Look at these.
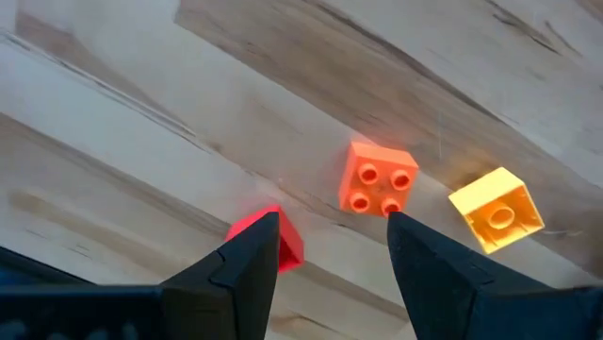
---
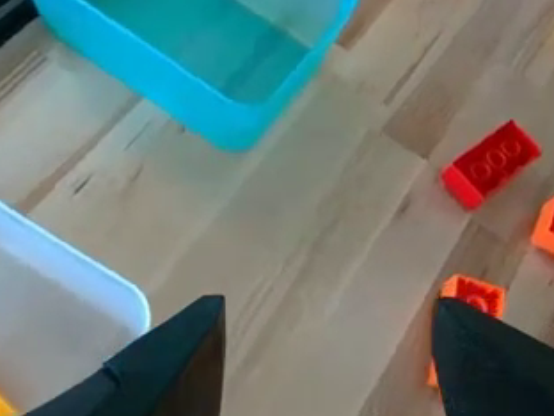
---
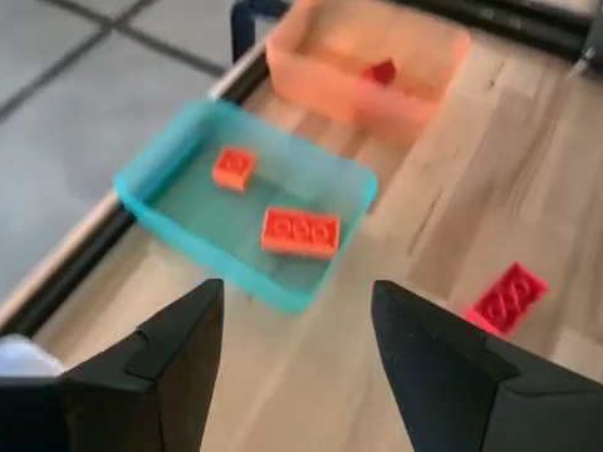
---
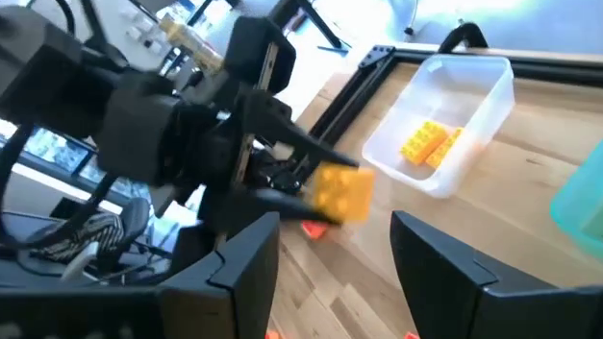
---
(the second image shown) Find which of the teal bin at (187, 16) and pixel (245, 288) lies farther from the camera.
Between the teal bin at (187, 16) and pixel (245, 288), the object deeper in the scene is the teal bin at (187, 16).

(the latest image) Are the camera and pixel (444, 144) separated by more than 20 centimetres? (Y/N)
Y

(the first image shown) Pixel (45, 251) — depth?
Looking through the camera, pixel (45, 251) is about 19.7 centimetres away.

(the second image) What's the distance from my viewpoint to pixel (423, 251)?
In camera coordinates, pixel (423, 251) has a depth of 37.0 centimetres.

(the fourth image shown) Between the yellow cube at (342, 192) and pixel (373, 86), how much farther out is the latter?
Pixel (373, 86) is farther from the camera than the yellow cube at (342, 192) by 40.5 centimetres.

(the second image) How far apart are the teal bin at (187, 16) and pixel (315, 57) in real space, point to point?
The distance from the teal bin at (187, 16) to pixel (315, 57) is 12.3 centimetres.

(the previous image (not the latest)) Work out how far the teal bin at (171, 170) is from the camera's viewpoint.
The range from the camera to the teal bin at (171, 170) is 38.2 centimetres.

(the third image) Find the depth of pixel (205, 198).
The camera sees pixel (205, 198) at a depth of 39.0 centimetres.

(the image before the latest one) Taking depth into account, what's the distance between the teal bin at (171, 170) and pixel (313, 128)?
Pixel (313, 128) lies at a distance from the teal bin at (171, 170) of about 16.1 centimetres.

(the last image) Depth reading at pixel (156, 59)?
The range from the camera to pixel (156, 59) is 292.1 centimetres.

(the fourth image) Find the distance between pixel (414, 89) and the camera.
Seen from the camera, pixel (414, 89) lies at a depth of 46.2 centimetres.

